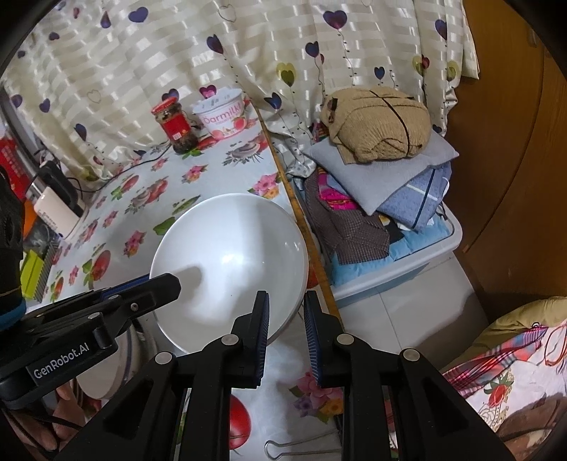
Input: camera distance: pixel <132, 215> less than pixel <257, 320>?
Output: No
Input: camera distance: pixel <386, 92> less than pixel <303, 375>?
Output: No
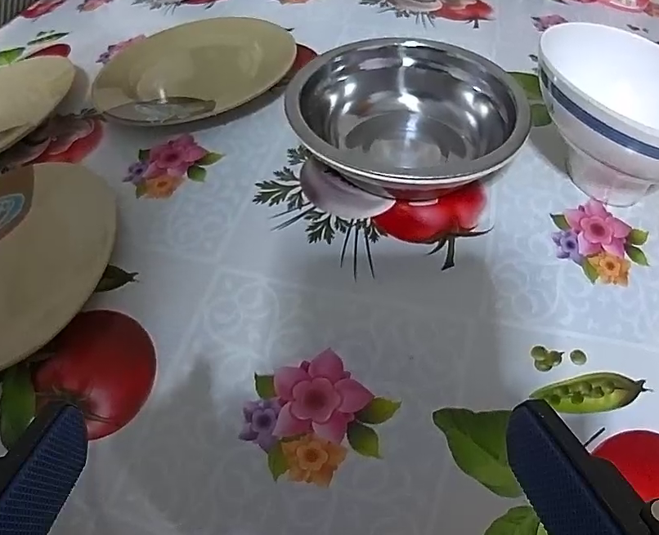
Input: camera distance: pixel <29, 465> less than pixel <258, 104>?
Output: Yes
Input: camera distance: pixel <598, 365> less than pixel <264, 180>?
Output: Yes
